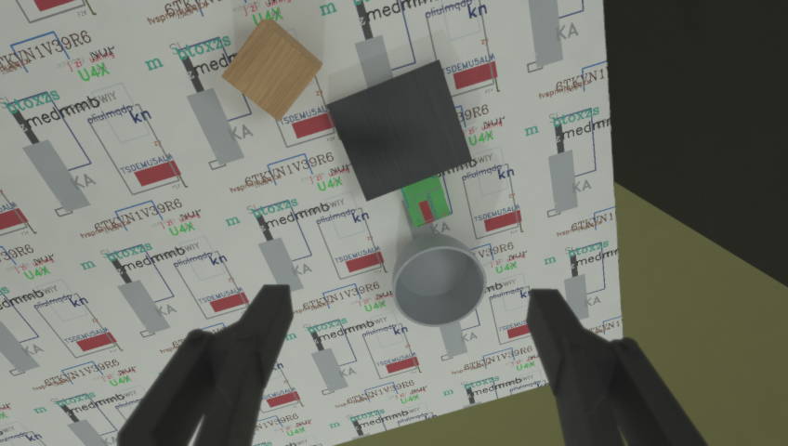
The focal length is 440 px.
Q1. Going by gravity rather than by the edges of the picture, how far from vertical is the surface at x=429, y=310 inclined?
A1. 10 degrees.

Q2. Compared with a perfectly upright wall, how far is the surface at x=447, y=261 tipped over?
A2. 90 degrees.

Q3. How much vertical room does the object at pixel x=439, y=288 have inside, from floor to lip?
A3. 4.6 cm.

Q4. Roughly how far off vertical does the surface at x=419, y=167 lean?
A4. 81 degrees.

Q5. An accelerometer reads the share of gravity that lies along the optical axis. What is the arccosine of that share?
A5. 26 degrees.

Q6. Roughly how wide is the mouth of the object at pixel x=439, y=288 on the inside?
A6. 9.8 cm.

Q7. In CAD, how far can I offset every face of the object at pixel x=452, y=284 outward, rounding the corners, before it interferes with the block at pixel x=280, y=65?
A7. 18.7 cm.

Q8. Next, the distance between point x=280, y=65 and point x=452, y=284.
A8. 31.3 cm.

